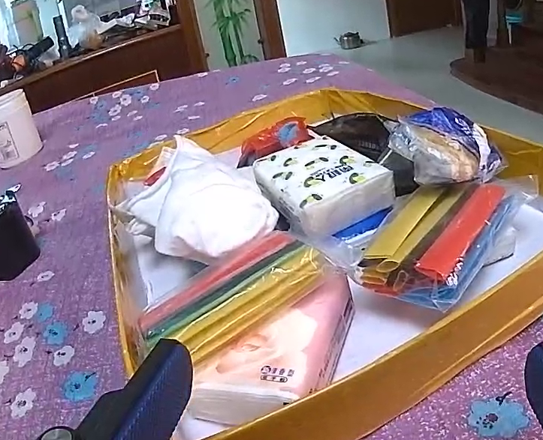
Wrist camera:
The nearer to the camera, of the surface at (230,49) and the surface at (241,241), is the surface at (241,241).
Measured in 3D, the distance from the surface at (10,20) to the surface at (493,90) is 2.65 meters.
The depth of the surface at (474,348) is 0.16 meters.
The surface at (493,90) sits 2.59 meters from the camera.
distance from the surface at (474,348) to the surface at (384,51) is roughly 4.42 meters
